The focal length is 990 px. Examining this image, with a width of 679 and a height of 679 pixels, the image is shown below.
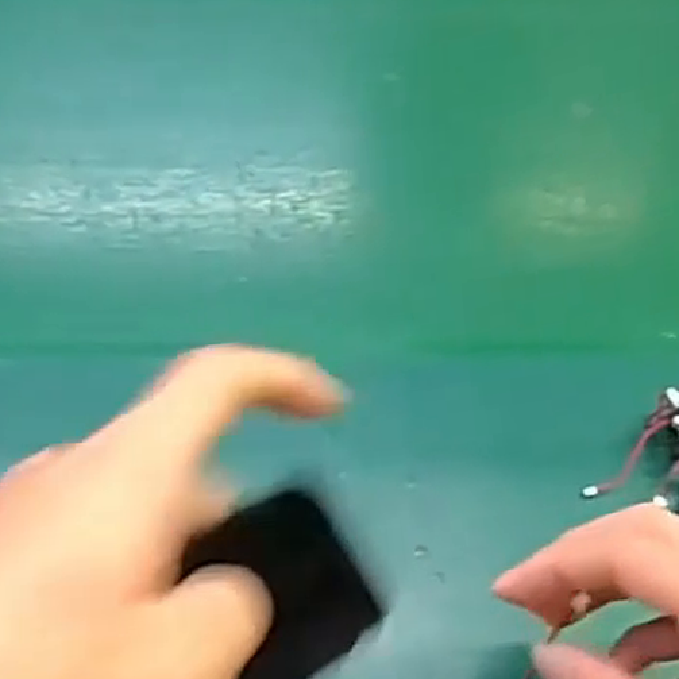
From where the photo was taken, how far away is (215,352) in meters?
0.253

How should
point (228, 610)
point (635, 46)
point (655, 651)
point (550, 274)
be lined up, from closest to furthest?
point (228, 610), point (655, 651), point (635, 46), point (550, 274)

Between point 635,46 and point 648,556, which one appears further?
point 635,46

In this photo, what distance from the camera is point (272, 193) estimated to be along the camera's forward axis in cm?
52.1

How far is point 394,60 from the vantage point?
1390 millimetres

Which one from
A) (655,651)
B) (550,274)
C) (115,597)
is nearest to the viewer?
(115,597)

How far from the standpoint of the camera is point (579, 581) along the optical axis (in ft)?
1.049

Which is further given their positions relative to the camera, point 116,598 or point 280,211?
point 280,211

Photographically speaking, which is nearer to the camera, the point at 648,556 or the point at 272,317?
the point at 648,556

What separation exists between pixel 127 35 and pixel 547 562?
1114 millimetres

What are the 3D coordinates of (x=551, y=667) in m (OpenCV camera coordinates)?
(0.069, 0.106, 0.331)

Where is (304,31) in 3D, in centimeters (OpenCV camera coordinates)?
(-4.6, -40.5, 127.5)

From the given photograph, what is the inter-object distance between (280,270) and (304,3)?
86.2 cm

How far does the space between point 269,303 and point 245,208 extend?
2.02 inches

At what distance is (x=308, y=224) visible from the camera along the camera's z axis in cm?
51.1

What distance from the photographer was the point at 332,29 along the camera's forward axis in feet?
4.337

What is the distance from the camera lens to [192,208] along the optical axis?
0.508m

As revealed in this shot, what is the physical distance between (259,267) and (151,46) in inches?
33.98

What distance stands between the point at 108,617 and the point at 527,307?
4.555 ft

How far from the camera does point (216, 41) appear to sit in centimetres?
125.9

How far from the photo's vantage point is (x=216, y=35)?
1260 millimetres

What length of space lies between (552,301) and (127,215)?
110.6cm

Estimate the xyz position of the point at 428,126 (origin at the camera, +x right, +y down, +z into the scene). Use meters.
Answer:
(0.129, -0.311, 1.427)
